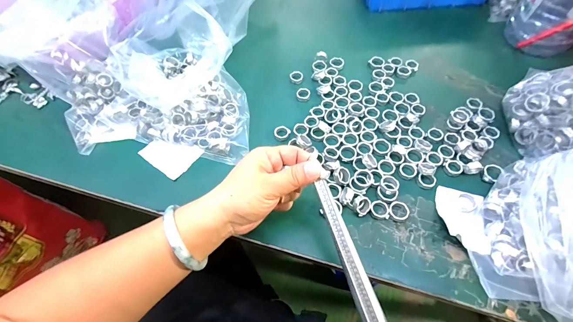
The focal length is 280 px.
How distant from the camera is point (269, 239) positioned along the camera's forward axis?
1.081 feet

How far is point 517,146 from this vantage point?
37.1cm

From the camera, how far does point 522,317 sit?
27.4 cm

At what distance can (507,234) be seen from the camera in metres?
0.299

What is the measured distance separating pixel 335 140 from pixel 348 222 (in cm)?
11.4

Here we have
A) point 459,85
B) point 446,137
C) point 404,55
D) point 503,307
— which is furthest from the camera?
point 404,55

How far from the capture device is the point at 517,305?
27.9cm

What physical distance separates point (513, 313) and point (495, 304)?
0.053 ft

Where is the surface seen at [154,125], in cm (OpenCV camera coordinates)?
(-17.4, -4.7, 37.5)

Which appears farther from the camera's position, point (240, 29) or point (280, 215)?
point (240, 29)

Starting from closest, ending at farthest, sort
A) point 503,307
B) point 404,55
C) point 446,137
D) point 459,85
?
point 503,307 < point 446,137 < point 459,85 < point 404,55

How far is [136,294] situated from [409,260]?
0.273m

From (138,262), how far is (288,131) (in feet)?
0.762

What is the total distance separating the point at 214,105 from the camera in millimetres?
395

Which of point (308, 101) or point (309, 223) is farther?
point (308, 101)

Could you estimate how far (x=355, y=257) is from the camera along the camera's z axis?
264 millimetres

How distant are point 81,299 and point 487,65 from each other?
0.604 m

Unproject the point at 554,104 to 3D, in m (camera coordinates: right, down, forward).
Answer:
(0.326, -0.069, 0.345)

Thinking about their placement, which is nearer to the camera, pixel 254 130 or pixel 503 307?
pixel 503 307

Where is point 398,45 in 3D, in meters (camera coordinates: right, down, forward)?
(0.192, -0.200, 0.488)

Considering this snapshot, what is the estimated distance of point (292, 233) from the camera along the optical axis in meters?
0.338

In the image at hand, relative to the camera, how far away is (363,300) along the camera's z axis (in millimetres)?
255

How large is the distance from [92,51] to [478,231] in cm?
54.9
